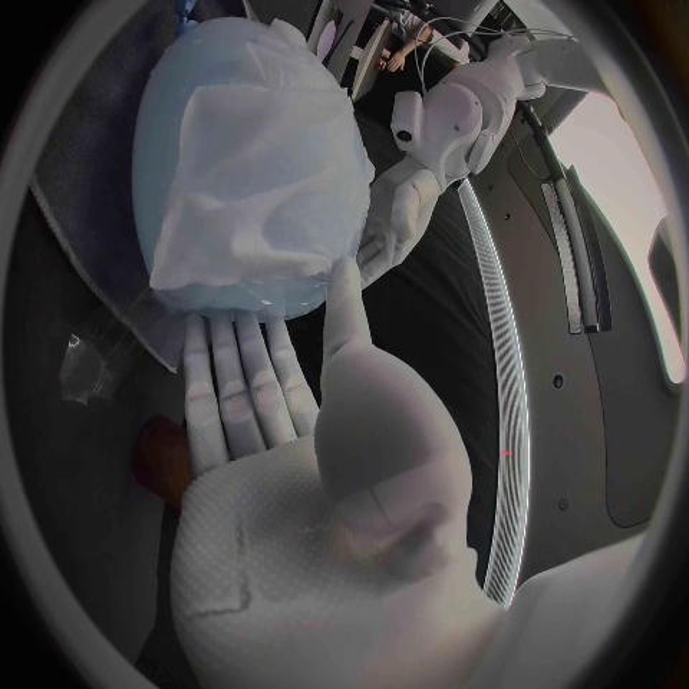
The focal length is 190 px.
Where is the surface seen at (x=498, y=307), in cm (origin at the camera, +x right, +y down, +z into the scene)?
(137.9, -25.3, 132.6)

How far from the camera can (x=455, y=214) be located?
1741 millimetres

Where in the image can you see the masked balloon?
(244, 160)

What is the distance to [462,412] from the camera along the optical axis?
1000 millimetres

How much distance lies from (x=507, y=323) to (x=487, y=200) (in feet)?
4.212

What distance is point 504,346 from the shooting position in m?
1.211

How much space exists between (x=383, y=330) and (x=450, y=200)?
189.7 cm

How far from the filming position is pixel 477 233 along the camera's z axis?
5.536 ft

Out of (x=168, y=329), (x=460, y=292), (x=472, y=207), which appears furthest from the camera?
(x=472, y=207)

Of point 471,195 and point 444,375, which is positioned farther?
point 471,195

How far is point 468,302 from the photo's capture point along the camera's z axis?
1.317m

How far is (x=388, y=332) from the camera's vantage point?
96.2 cm

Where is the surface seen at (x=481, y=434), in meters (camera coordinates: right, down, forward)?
(0.934, 0.471, 1.015)

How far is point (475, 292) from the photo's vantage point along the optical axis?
4.629 ft

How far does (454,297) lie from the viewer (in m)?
1.256

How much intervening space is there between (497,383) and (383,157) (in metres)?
1.884

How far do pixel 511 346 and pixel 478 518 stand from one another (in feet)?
3.383

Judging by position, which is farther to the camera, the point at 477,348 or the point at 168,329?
the point at 477,348
